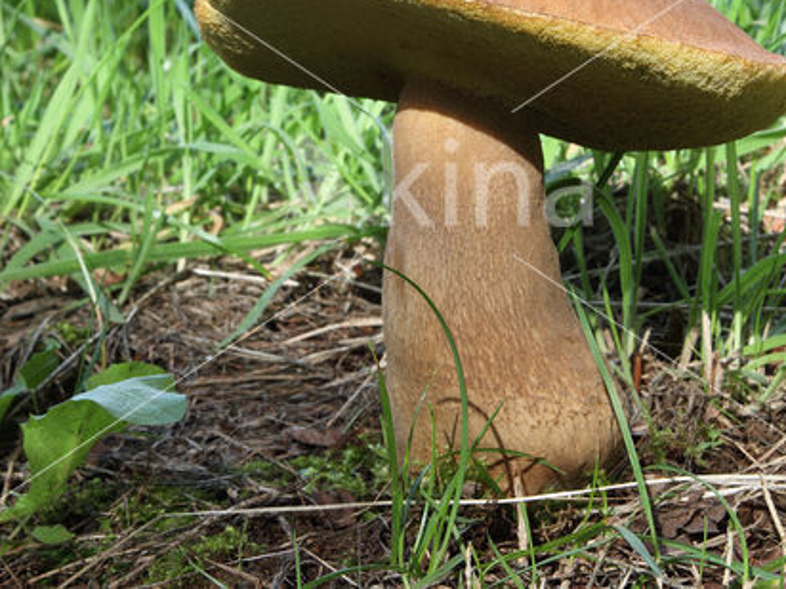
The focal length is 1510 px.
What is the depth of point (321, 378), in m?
0.45
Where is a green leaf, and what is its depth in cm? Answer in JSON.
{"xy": [88, 426], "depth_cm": 36.6}
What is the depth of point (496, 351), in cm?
37.3
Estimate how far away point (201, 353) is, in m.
0.46
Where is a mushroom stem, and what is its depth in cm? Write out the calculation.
Position in the image: (483, 302)
Opposite edges: (434, 84), (529, 488)
Apparent size = sqrt((529 - 434)^2 + (488 - 84)^2) = 415 px
Actual size: about 10.4 cm
Depth = focal length * actual size / apparent size = 1510 * 10.4 / 415 = 37.8 cm
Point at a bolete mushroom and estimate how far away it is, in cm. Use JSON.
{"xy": [475, 124], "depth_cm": 37.6}
